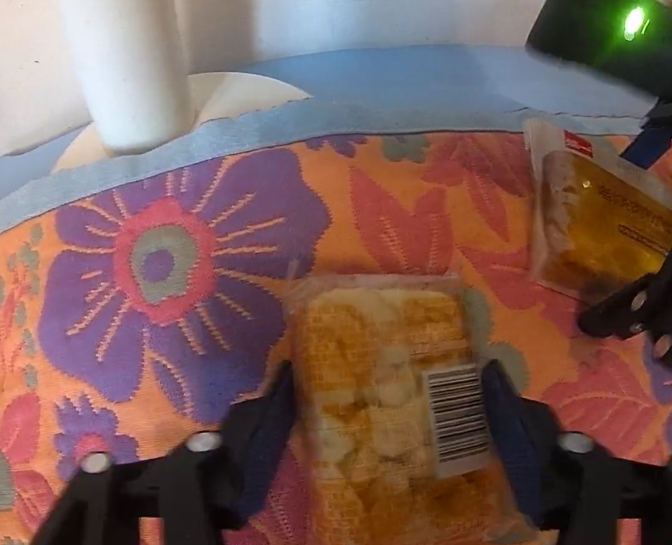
Question: Tell me the distance from the viewpoint to pixel (x=210, y=414). Tell me briefly.
Answer: Looks like 12.4 cm.

Question: Measure the straight-line distance from pixel (x=210, y=414) to pixel (x=458, y=399). Tell me briefly.
Answer: Just about 8.4 cm.

Question: What's the camera depth reading for pixel (x=460, y=436)? Tell me briefly.
Answer: The depth is 10.7 cm.

